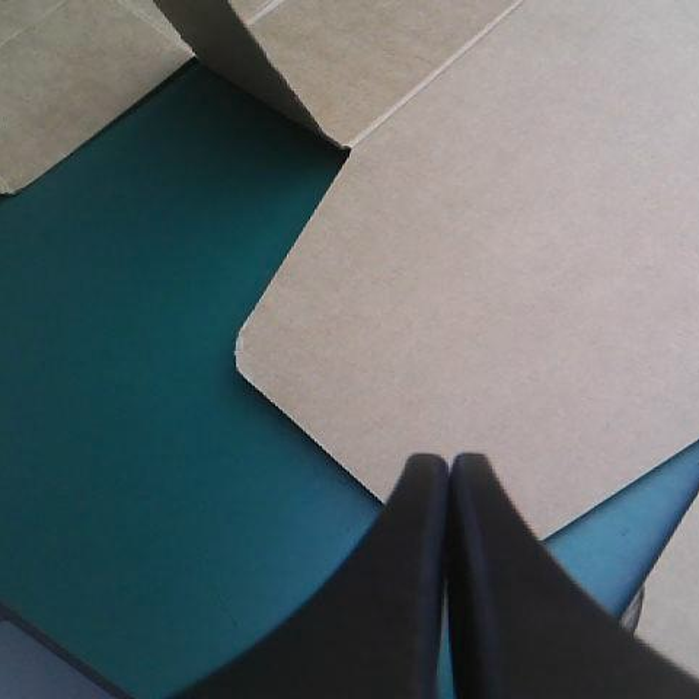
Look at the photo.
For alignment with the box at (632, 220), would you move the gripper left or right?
Right

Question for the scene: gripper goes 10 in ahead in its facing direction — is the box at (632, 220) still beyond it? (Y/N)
N

